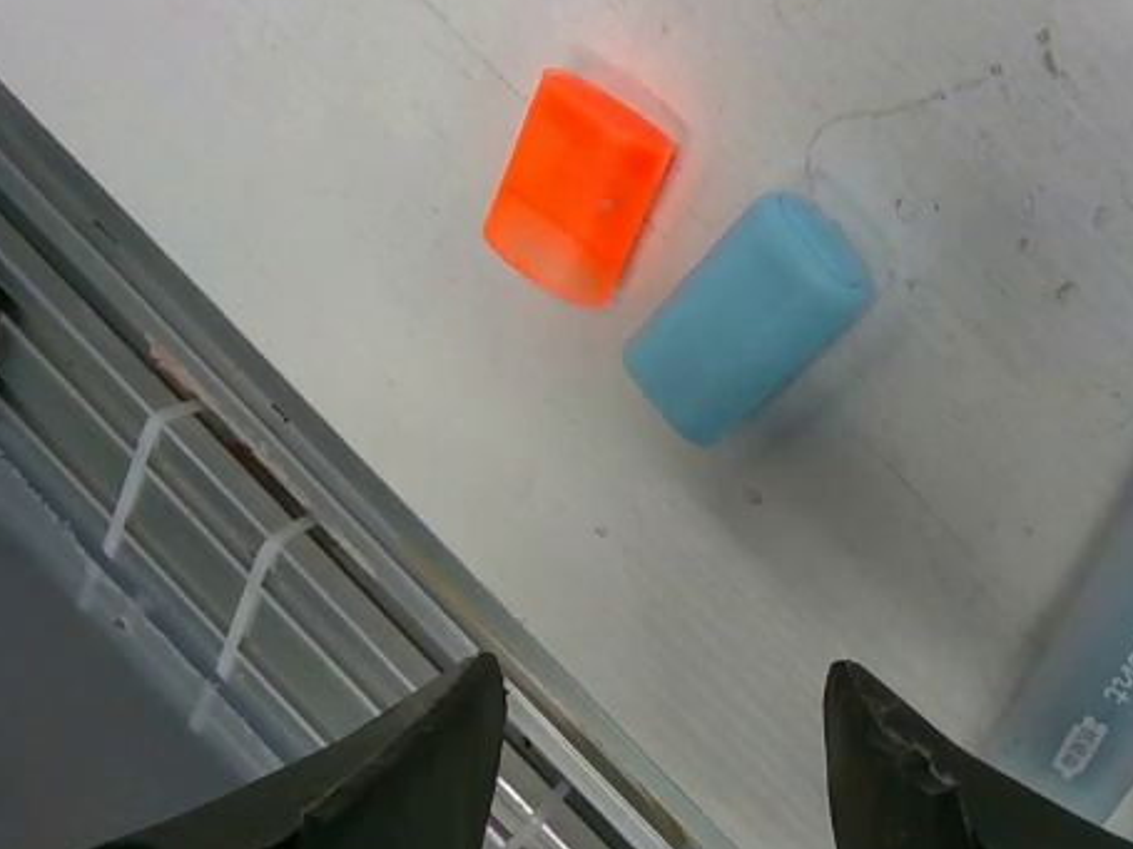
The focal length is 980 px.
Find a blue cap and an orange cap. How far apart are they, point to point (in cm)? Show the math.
Blue cap: at (783, 285), depth ~ 15.0 cm
Orange cap: at (588, 160), depth ~ 16.3 cm
Difference across the image ~ 4.0 cm
Depth difference = 16.3 - 15.0 = 1.3 cm
Total distance = sqrt(difference across the image**2 + depth difference**2) = sqrt(4.0**2 + 1.3**2) = 4.2 cm
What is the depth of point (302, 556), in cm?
26.5
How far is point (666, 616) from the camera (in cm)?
20.8
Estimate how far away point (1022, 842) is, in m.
0.080
